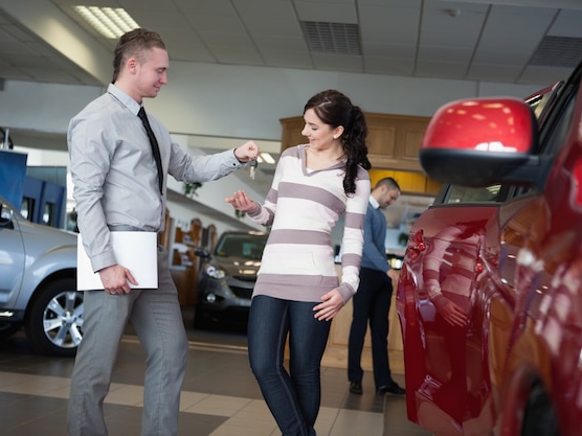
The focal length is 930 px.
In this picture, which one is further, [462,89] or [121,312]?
[462,89]

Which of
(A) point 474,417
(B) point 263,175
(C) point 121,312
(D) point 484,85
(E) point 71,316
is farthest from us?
(B) point 263,175

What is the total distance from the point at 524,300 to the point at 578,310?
328mm

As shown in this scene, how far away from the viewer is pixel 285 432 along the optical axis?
126 inches

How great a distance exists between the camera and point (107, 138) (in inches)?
125

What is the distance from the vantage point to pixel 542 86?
12.0 meters

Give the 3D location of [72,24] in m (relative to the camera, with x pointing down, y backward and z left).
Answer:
(-2.25, -10.83, 2.54)

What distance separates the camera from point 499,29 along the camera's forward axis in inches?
379

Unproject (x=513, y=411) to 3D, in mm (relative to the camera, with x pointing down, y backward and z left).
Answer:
(308, -1477, -353)

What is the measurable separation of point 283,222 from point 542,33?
7157 mm

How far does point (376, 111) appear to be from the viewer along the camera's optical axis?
11.9 m

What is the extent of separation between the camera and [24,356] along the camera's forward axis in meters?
8.03

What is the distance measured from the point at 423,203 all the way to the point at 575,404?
23563 millimetres

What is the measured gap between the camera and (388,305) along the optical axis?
24.8ft

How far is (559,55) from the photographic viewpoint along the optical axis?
1047 centimetres

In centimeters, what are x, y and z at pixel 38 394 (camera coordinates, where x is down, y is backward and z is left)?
(110, -579, 157)

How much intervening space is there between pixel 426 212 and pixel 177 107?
9.33 metres

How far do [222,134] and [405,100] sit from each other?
2.44 metres

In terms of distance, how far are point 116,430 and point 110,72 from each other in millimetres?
8180

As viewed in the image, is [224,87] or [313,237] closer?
[313,237]

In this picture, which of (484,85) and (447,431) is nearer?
(447,431)

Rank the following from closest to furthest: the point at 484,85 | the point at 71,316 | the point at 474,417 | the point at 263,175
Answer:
the point at 474,417, the point at 71,316, the point at 484,85, the point at 263,175

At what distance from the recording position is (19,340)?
9578 millimetres
